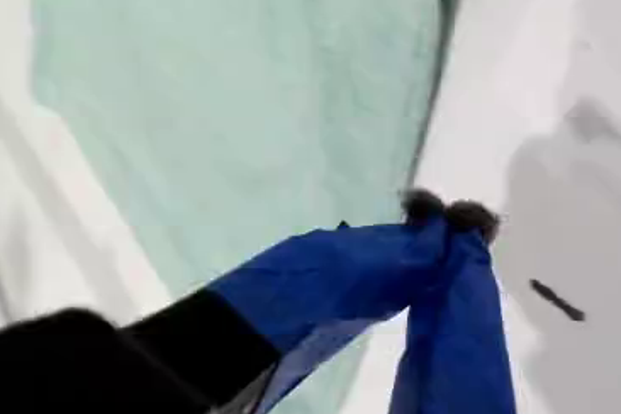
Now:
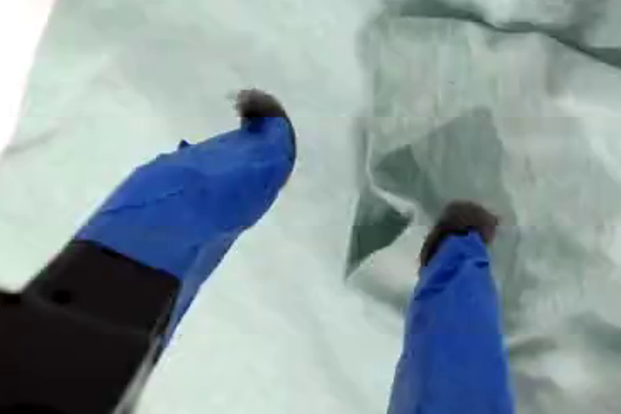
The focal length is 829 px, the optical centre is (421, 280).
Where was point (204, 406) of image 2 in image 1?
[175, 30]
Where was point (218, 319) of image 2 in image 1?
out of view
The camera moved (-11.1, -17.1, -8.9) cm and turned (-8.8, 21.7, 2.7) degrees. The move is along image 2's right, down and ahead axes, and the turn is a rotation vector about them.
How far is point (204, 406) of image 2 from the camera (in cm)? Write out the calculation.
Match in image 1: (175, 30)
Lens distortion: small
Corrected for the turn = (175, 30) rotated by (8.8, -21.7, -2.7) degrees = (-289, -173)
Disparity in y = -173 - 406 = -579 px
Pixels from centre = -173 - 280 = -453 px
Depth = (focal length * move down - pixels from centre * move ahead) / disparity = (829 * (-17.1) - (-453) * (-8.9)) / (-579) = (-14175.9 - 4031.7) / (-579) = -18207.6 / (-579) = 31.4 cm
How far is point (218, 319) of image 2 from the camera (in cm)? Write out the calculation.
Match in image 1: out of view, so can't triangulate
Depth by eye ~ 29.9 cm
